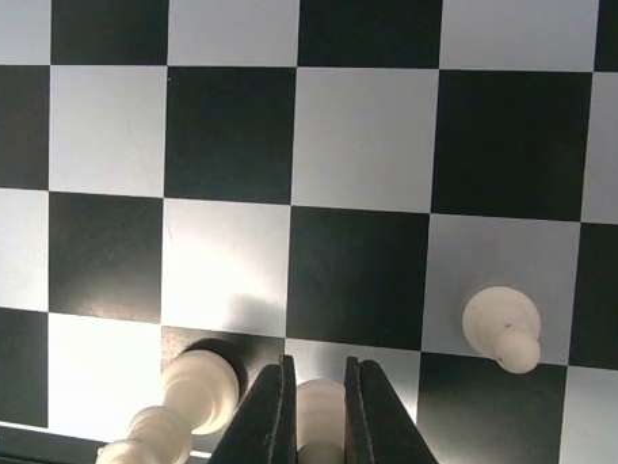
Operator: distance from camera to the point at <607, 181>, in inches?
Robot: 4.4
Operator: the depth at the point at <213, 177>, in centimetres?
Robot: 12.5
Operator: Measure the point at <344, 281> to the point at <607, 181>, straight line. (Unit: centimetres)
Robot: 6.0
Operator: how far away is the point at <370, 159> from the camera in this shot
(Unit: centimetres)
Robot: 11.9
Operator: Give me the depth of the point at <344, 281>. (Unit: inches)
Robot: 4.8
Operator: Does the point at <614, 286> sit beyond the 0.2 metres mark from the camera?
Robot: No.
